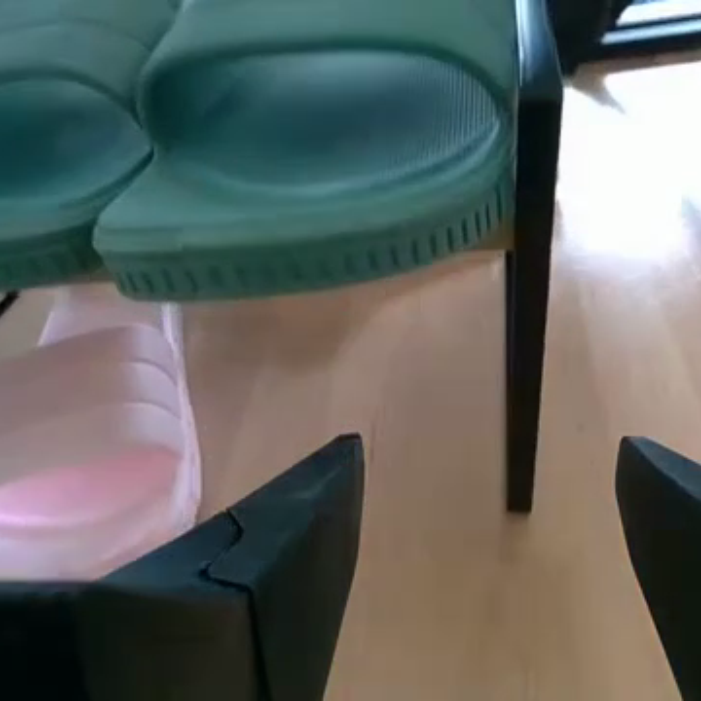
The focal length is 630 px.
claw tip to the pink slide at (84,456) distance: 249mm
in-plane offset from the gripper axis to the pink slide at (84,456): left: 173mm, down: 85mm
